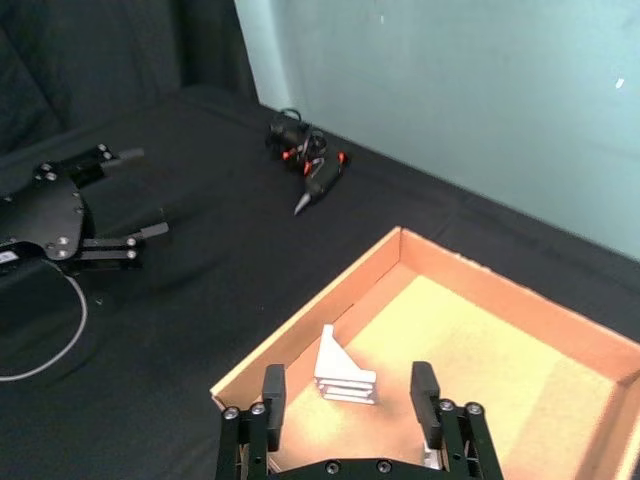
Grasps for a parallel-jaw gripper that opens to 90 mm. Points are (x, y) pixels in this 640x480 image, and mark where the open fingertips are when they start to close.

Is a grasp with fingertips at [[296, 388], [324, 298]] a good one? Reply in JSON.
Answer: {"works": false, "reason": "slips"}

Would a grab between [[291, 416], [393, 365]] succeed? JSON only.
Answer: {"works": true}

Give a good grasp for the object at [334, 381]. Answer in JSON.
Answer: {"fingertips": [[341, 426], [351, 334]]}

